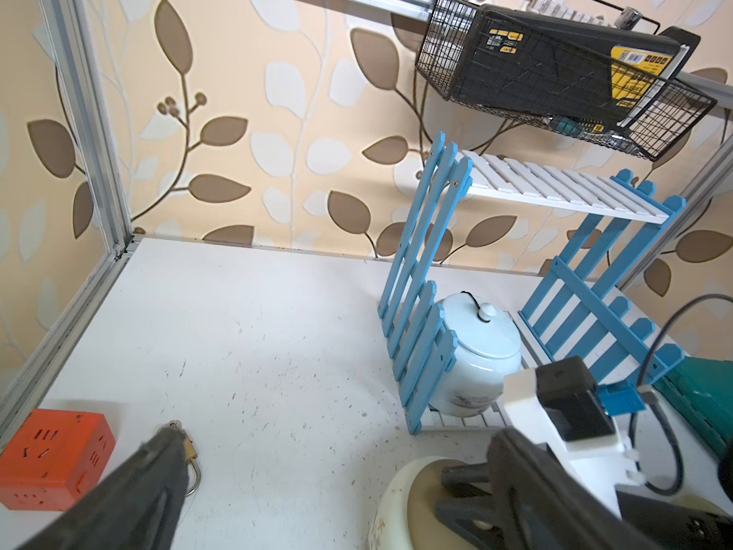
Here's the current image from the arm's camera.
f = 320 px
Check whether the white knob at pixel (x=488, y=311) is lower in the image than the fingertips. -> No.
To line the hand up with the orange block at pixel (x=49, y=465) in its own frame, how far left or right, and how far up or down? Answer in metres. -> Move the gripper 0.239 metres to the left and 0.167 metres down.
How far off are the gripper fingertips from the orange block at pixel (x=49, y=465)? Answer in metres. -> 0.308 metres from the fingertips.
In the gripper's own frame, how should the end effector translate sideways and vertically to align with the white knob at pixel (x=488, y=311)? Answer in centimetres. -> To line the gripper up with the white knob at pixel (x=488, y=311) in its own frame, it should move 17.3 centimetres to the right and 12.7 centimetres down.
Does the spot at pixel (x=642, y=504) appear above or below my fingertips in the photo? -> The spot at pixel (x=642, y=504) appears below the fingertips in the photo.
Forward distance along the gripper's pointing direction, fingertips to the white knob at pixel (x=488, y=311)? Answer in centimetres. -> Around 24.6 centimetres to go.
